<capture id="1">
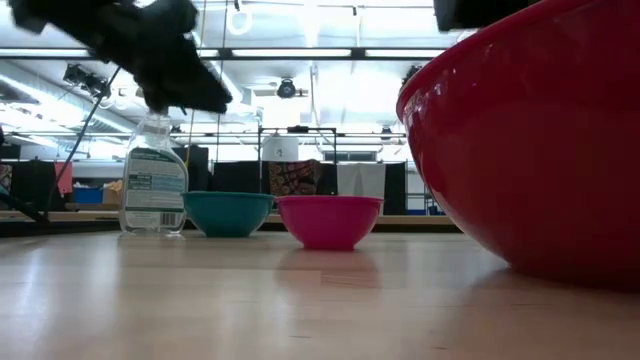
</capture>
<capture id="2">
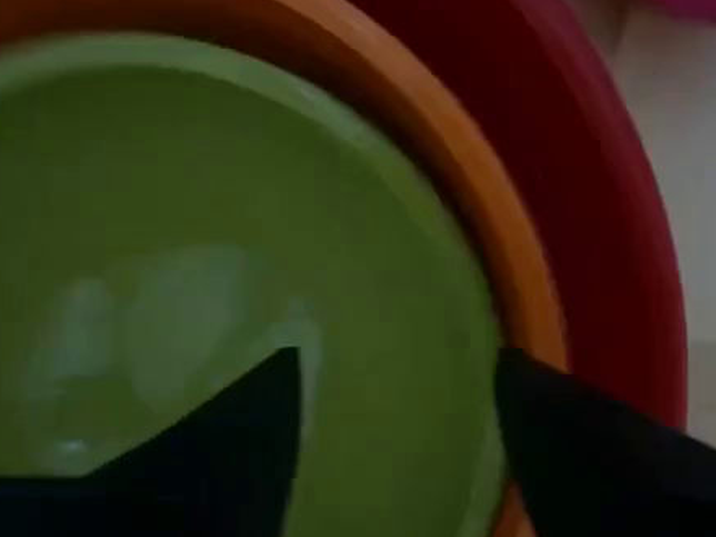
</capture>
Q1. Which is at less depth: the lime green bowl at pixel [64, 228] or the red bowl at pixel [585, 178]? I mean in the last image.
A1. the red bowl

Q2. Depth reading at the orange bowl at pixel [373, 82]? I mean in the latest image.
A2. 121 mm

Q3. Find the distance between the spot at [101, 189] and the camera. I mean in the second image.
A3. 161 mm

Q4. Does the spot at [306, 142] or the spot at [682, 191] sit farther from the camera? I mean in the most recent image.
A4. the spot at [682, 191]

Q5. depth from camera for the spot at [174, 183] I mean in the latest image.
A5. 162 mm

